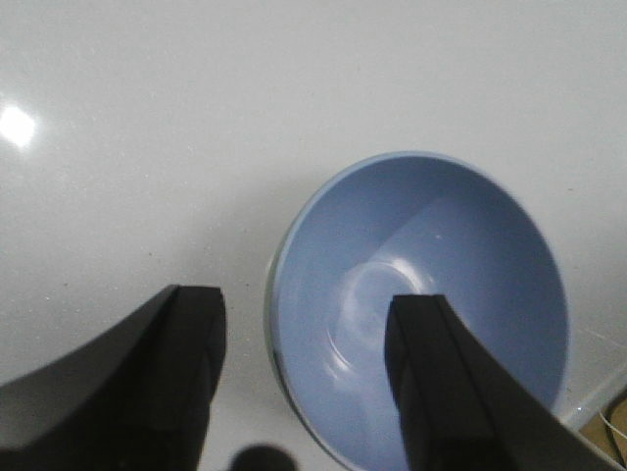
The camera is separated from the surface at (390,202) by 23.9 cm.
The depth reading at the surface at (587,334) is 28.0 cm.
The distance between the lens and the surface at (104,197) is 25.2 cm.
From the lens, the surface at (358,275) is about 25.3 cm away.
